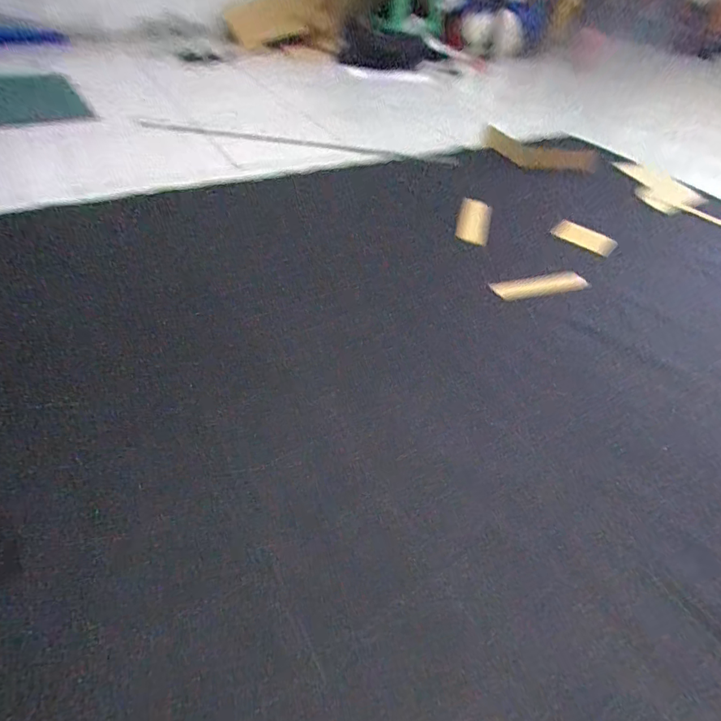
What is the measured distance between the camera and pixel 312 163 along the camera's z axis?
50.92 inches

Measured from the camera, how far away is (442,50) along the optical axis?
2323 mm

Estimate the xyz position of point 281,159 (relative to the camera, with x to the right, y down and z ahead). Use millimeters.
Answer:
(-272, -691, 1522)

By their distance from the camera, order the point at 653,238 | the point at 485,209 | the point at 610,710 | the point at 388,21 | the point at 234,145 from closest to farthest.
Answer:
the point at 610,710, the point at 485,209, the point at 653,238, the point at 234,145, the point at 388,21

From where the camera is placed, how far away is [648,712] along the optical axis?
1.524 feet

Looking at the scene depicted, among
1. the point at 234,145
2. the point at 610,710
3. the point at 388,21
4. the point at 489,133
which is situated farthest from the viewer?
the point at 388,21

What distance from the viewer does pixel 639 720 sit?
0.460 meters

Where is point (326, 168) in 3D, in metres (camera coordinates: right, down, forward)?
(-0.103, -0.575, 1.326)

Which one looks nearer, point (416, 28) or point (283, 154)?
point (283, 154)

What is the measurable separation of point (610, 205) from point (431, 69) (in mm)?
1509

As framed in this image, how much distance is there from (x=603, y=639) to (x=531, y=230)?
1.133 meters

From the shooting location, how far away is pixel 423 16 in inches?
85.08

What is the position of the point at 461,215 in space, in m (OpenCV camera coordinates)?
(0.252, -0.360, 1.100)

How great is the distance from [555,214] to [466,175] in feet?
0.960

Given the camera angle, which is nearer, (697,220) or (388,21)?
(697,220)

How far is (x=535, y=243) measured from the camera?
1.362 metres

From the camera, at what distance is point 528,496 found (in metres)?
0.600

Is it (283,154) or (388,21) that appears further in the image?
(388,21)

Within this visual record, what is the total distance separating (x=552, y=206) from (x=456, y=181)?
0.965 feet

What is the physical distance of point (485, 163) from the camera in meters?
1.275

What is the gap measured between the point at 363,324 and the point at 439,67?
79.25 inches

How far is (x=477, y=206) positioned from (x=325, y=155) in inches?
19.68

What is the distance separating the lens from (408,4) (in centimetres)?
202.9
